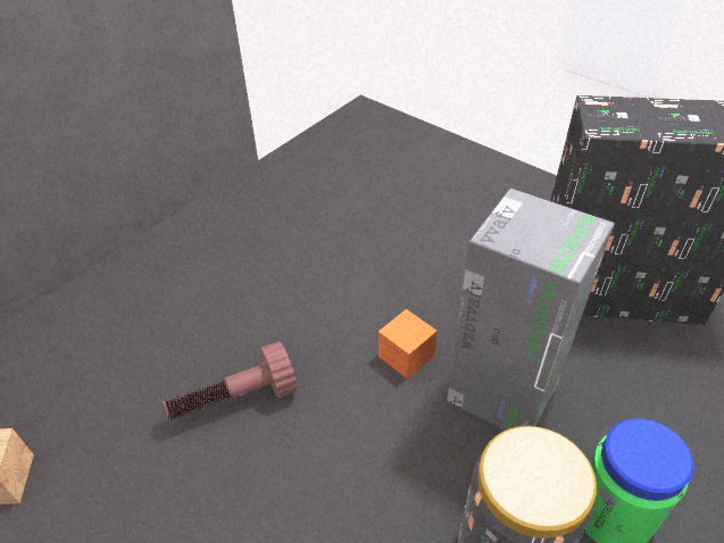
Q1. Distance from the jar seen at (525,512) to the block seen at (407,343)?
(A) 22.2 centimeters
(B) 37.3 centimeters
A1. A

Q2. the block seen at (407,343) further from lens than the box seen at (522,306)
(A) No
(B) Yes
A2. B

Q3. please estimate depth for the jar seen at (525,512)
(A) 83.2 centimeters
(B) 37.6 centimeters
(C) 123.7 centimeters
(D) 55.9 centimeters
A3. B

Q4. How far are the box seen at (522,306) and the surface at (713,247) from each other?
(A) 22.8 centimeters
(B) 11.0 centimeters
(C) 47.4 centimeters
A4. A

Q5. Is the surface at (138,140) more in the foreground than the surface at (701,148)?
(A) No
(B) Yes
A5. A

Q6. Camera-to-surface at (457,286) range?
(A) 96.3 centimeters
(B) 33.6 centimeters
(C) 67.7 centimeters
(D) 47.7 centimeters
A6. C

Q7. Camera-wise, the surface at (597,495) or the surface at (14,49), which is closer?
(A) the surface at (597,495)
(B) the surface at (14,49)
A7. A

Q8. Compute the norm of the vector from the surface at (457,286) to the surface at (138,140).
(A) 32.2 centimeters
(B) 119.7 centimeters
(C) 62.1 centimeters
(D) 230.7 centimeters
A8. C

